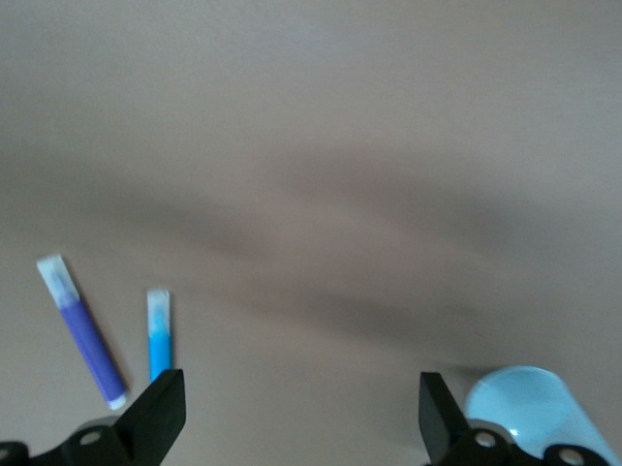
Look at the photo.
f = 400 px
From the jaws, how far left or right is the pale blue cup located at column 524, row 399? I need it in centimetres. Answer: right by 15.2 cm
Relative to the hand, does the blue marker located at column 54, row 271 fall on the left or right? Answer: left
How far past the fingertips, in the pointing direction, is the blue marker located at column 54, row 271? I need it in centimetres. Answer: ~12.7 cm
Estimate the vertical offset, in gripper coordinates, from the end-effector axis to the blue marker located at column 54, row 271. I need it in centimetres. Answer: up by 2.0 cm
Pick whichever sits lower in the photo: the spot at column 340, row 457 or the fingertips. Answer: the spot at column 340, row 457
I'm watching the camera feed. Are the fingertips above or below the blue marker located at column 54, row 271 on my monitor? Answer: below
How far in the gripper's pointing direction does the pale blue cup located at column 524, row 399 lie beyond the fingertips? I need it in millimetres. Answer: ~117 mm
